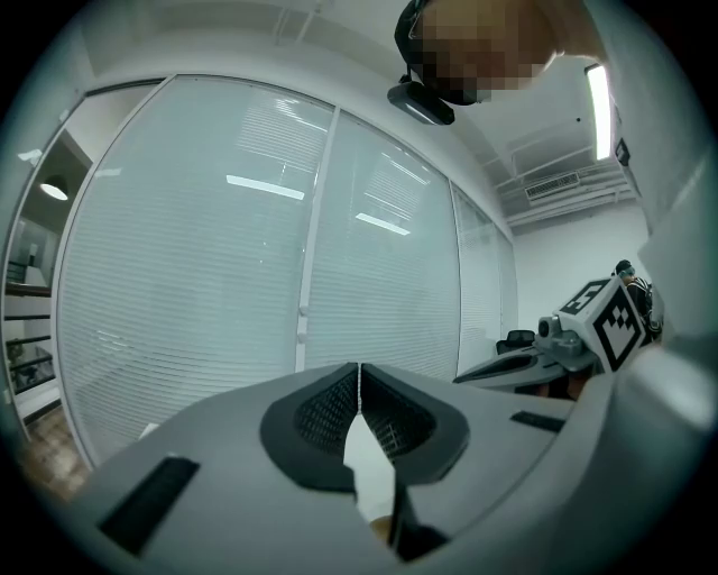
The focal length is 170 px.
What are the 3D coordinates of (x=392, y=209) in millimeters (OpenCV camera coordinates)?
(200, -465, 972)

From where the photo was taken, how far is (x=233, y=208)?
0.533m

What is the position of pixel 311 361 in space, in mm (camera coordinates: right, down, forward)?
(-195, 308, 642)

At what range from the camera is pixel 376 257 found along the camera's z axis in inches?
34.37

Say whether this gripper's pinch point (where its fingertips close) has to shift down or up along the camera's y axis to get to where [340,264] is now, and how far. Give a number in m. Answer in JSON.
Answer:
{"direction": "up", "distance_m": 0.149}

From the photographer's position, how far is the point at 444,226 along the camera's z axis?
128.9 cm

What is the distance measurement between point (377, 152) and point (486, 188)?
7.562 feet

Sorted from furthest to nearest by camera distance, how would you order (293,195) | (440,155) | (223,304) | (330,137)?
(440,155) > (330,137) > (293,195) > (223,304)

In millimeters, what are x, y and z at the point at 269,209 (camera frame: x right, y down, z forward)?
(-364, -310, 608)

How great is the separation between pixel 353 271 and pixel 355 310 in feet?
0.604

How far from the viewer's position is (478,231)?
1659 mm

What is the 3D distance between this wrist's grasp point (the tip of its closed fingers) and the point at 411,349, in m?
0.938

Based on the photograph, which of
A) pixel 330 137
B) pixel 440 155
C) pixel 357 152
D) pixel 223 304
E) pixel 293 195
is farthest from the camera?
pixel 440 155

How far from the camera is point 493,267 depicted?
1792mm

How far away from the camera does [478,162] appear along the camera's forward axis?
2195mm

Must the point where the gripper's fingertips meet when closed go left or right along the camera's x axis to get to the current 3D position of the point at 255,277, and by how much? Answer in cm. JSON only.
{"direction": "left", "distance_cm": 39.3}

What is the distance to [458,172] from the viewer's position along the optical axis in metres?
1.583

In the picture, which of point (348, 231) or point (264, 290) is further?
point (348, 231)

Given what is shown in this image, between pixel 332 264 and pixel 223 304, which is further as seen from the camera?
pixel 332 264

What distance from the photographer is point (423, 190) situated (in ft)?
3.895

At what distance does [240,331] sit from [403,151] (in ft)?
5.207

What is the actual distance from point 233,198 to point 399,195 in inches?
36.98

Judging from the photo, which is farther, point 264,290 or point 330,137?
point 330,137

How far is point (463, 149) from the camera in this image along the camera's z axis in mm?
1904

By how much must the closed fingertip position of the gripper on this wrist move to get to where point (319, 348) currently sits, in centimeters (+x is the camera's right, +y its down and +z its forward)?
(-17.4, 20.8, 55.5)

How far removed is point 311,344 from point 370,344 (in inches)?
11.60

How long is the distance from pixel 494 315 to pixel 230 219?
2.494m
